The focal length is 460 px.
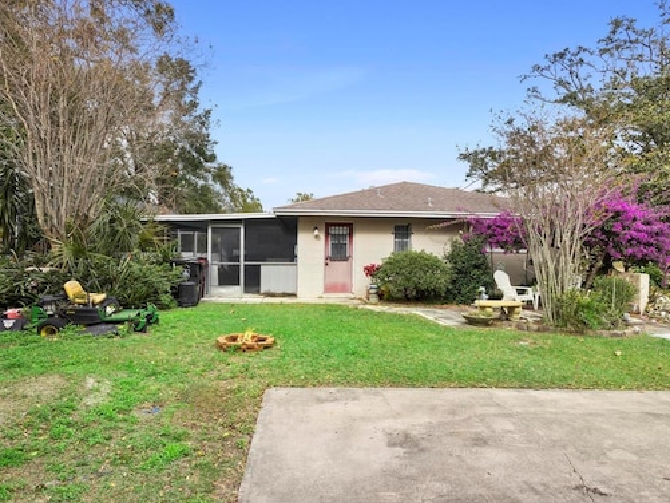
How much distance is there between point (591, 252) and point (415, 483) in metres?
10.0

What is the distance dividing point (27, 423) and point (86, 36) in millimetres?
9390

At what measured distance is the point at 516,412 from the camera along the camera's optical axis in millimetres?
4011

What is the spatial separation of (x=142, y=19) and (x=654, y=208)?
13.8 m

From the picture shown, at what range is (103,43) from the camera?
33.6ft

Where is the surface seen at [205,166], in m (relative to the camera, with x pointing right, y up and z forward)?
(-7.06, 4.60, 24.75)

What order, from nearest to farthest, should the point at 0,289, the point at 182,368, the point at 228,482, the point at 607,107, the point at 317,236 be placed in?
the point at 228,482 → the point at 182,368 → the point at 0,289 → the point at 317,236 → the point at 607,107

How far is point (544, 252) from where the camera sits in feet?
26.7

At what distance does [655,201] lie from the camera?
12.2 metres

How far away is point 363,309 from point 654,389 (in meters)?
6.01

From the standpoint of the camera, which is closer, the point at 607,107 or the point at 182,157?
the point at 607,107

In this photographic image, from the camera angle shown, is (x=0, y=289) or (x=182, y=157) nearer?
(x=0, y=289)

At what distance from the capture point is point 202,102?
2314cm

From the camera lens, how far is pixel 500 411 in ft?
13.2

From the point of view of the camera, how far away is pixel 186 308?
32.8ft

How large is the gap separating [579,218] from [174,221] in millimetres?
10456

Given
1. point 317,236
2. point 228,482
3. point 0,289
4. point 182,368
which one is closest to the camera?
point 228,482

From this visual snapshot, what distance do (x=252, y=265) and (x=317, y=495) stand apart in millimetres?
10761

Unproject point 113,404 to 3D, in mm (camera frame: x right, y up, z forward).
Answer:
(-1899, -1310, 3850)

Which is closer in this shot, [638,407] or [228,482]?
[228,482]

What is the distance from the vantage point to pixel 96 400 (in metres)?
3.95

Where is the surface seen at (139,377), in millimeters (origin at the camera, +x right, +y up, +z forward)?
(-2001, -1296, 4622)

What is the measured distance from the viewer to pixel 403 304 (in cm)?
1134
